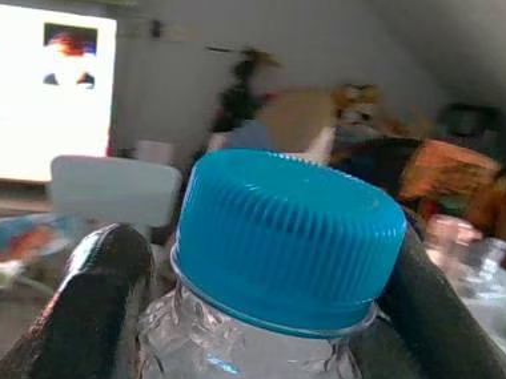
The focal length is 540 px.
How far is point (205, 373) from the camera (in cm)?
8.2
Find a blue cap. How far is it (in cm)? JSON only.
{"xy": [289, 242], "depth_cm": 6.4}
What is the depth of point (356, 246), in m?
0.064
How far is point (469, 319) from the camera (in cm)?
6.8
